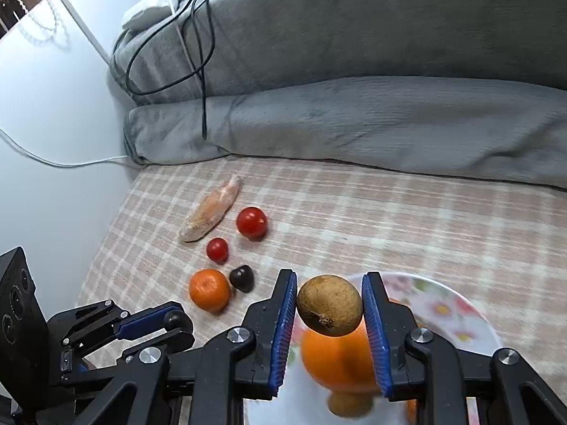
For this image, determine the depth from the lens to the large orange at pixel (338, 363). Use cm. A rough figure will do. Its depth is about 15 centimetres.
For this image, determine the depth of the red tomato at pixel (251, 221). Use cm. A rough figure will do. Its depth is about 28 centimetres.
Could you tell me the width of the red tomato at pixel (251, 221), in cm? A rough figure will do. Roughly 3 centimetres.
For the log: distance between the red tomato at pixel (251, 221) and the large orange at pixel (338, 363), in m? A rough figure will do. Best guess: 0.17 metres.
